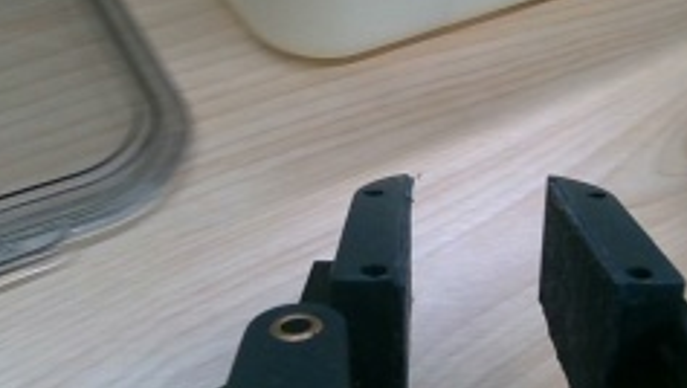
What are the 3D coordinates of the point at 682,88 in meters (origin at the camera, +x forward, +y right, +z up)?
(0.200, 0.114, 0.036)

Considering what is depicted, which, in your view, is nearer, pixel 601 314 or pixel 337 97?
pixel 601 314

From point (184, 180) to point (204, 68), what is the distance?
43 mm

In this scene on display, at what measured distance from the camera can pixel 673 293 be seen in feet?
0.226

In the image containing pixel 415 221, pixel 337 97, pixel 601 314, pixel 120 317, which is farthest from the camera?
pixel 337 97

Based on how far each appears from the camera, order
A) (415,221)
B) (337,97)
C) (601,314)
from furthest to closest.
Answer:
(337,97) > (415,221) > (601,314)

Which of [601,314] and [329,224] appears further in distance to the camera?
[329,224]

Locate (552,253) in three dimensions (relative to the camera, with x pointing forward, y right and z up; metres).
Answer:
(0.096, 0.033, -0.009)

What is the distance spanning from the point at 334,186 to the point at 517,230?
48 millimetres

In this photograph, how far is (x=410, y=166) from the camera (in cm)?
16.8

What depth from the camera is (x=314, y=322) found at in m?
0.071

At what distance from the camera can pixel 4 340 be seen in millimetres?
131

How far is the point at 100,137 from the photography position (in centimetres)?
16.6

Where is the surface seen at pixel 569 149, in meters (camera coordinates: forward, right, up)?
(0.177, 0.066, 0.013)

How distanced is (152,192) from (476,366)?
8.6 cm

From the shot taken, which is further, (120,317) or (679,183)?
(679,183)

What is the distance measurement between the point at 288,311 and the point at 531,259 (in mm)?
94

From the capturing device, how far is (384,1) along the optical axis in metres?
0.179

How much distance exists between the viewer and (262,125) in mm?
174

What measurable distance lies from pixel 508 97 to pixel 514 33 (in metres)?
0.035

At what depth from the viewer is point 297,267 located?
0.146 meters

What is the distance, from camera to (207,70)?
187 mm
